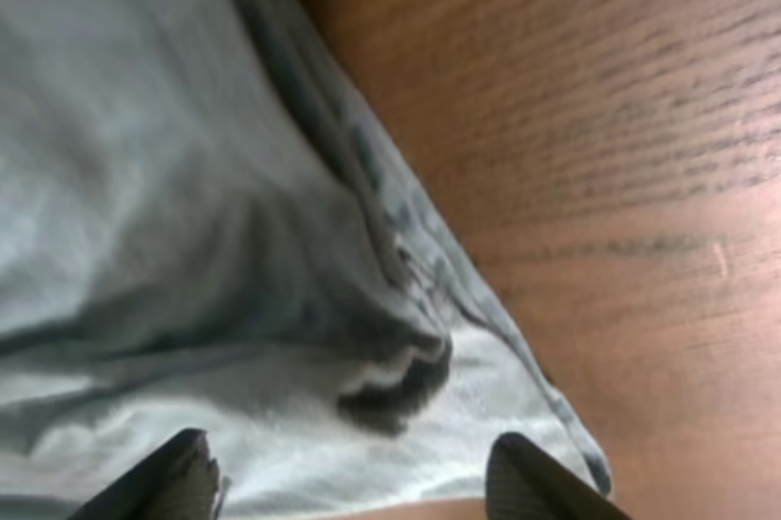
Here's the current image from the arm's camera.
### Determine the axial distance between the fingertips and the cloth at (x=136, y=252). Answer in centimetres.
About 5 centimetres, forward only.

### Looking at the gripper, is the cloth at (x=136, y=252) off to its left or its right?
Pretty sure it's left.

